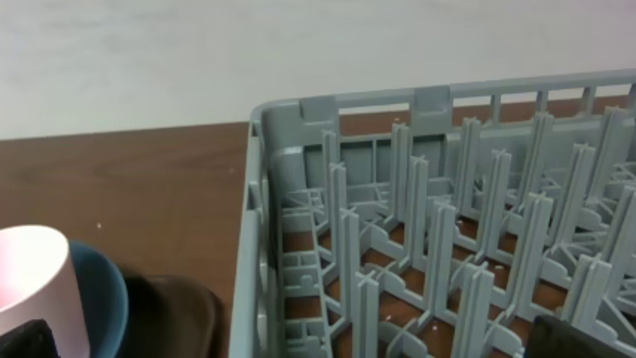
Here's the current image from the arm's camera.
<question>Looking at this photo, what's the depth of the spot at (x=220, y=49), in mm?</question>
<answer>The spot at (x=220, y=49) sits about 564 millimeters away.</answer>
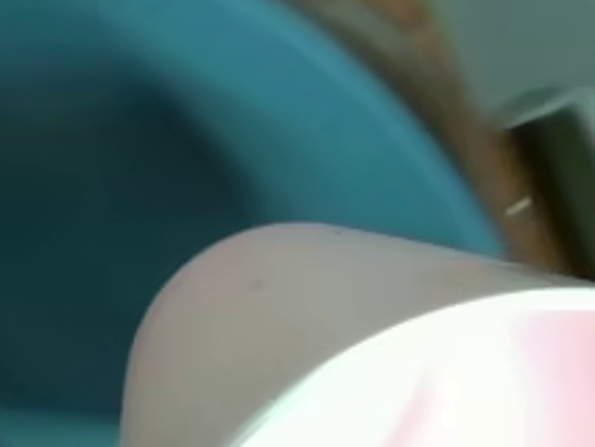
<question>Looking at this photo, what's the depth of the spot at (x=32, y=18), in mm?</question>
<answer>The spot at (x=32, y=18) sits about 168 millimeters away.</answer>
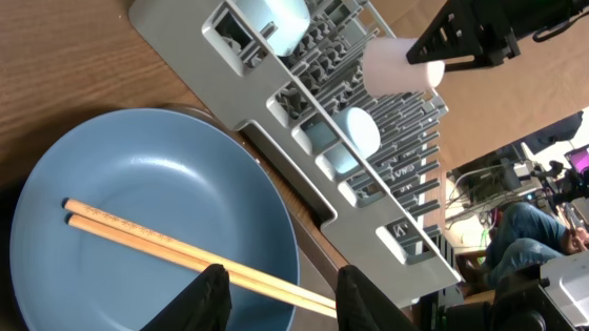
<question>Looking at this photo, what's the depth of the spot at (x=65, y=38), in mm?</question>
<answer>The spot at (x=65, y=38) sits about 284 millimeters away.</answer>
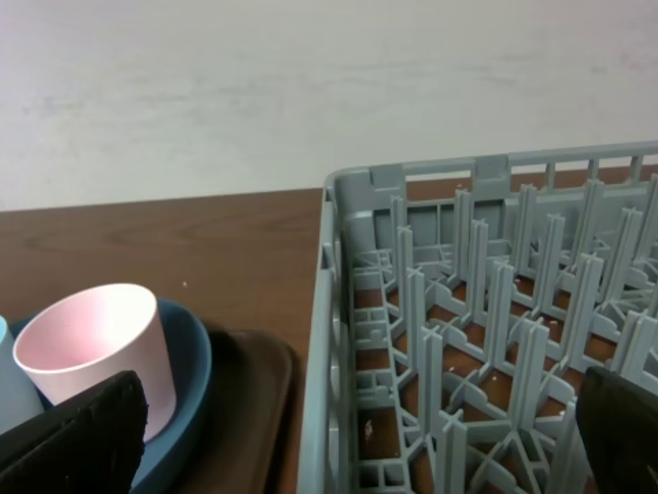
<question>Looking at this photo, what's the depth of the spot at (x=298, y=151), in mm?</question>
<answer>The spot at (x=298, y=151) sits about 592 millimeters away.</answer>
